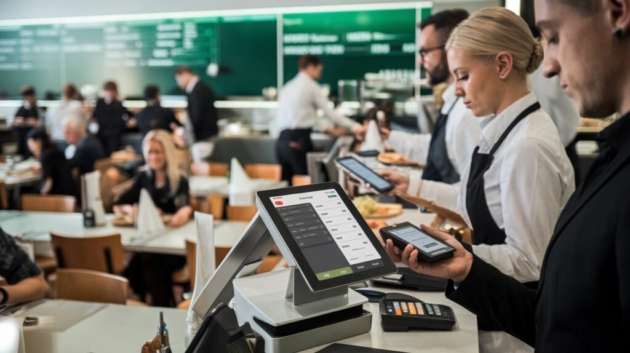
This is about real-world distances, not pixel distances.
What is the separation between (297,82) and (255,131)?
2.11m

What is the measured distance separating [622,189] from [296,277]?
0.71 metres

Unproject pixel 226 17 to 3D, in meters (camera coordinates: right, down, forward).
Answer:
(-1.46, -2.64, 9.52)

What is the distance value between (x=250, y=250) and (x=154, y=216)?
8.13 feet

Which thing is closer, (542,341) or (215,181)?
(542,341)

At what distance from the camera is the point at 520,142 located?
1649 mm

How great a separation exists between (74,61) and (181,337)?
10287mm

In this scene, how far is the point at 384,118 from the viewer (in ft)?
13.7

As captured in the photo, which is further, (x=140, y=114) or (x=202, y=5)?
(x=202, y=5)

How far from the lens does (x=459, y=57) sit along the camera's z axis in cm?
184

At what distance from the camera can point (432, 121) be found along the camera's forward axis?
479cm

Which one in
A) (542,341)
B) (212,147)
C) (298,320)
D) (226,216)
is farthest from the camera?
(212,147)

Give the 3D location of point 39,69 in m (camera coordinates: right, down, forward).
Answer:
(-5.30, -2.07, 11.05)

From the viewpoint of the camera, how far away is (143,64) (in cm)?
1029

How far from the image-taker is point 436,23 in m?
3.14

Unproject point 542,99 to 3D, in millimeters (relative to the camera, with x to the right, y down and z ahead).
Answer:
(1590, -540, 4016)

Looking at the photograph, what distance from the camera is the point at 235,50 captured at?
955cm

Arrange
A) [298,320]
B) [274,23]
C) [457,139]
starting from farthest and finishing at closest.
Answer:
[274,23] → [457,139] → [298,320]

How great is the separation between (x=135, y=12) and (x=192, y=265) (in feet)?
25.7

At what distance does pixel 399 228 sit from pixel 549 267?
47cm

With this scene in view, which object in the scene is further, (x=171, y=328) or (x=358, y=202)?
(x=358, y=202)

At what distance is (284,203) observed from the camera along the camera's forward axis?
1.34 meters

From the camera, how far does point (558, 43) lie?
37.6 inches
